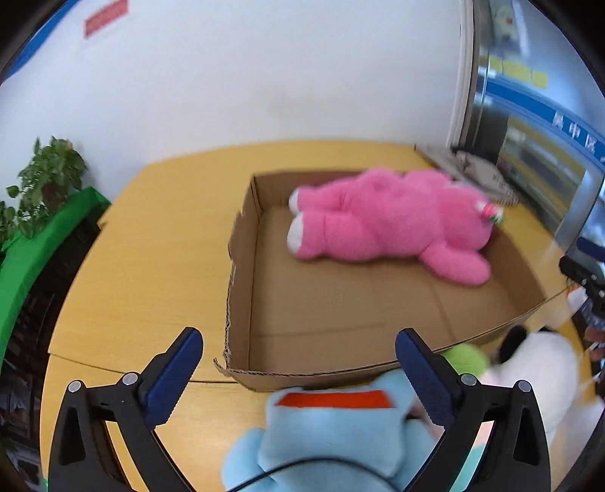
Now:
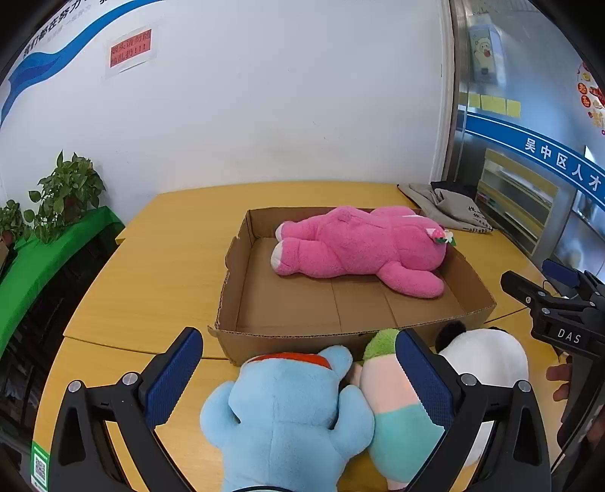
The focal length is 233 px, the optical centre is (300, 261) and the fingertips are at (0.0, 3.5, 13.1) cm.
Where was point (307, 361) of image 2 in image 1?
[362, 407]
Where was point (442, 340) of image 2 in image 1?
[505, 351]
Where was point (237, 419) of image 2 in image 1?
[271, 479]
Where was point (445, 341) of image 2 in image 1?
[508, 352]
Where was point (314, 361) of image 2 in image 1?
[371, 404]
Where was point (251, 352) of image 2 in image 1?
[278, 384]
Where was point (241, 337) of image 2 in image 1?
[267, 377]
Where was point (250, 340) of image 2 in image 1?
[280, 379]
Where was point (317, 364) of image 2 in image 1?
[376, 407]
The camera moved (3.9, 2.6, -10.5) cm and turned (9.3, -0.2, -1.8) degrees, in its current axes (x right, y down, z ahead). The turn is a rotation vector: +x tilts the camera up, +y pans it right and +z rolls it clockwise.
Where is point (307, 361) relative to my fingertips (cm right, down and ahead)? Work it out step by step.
Same point in image 1: (362, 407)
Lens distortion: too large to triangulate
Depth by eye ≈ 22.9 cm
Right of the camera ≈ 0.8 cm
Down from the camera ≈ 10.6 cm
Offset = (right, down, depth) − fingertips = (0.8, 10.6, 22.9) − (0.0, 3.5, 13.1) = (0.8, 7.1, 9.8) cm
Between the fingers? no
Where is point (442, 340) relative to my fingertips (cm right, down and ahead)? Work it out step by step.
Same point in image 1: (505, 351)
Lens distortion: too large to triangulate
Depth by eye ≈ 26.9 cm
Right of the camera ≈ 20.0 cm
Down from the camera ≈ 11.2 cm
Offset = (right, down, depth) − fingertips = (20.0, 11.2, 26.9) − (0.0, 3.5, 13.1) = (20.0, 7.7, 13.8) cm
Between the fingers? no
